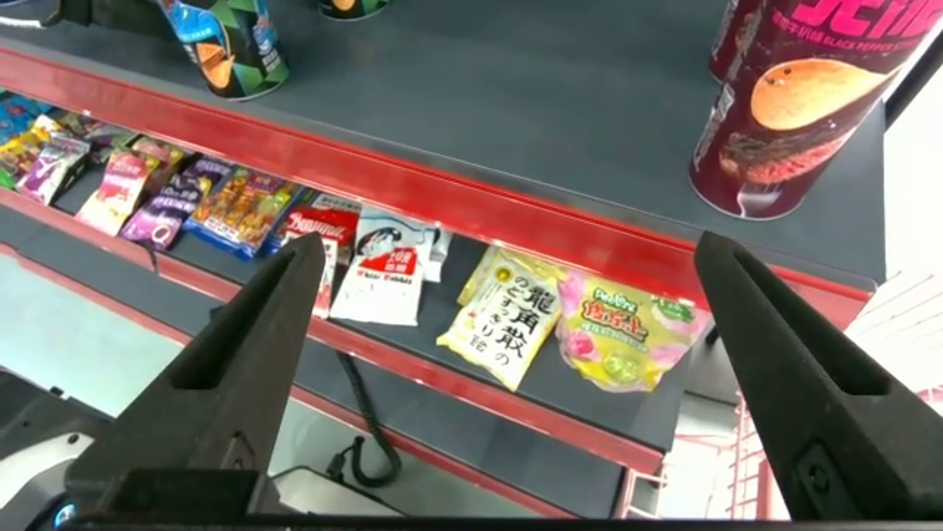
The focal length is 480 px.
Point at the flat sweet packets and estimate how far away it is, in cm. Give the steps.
Location: (514, 319)
Edges: (473, 292), (548, 336)
Apparent size = sqrt((548 - 473)**2 + (336 - 292)**2) = 87 px
Real size ~ 12.4 cm
Distance from the camera = focal length * real size / apparent size = 480 * 12.4 / 87 = 68.4 cm
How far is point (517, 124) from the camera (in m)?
0.330
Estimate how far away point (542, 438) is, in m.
1.001
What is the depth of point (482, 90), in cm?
35.5
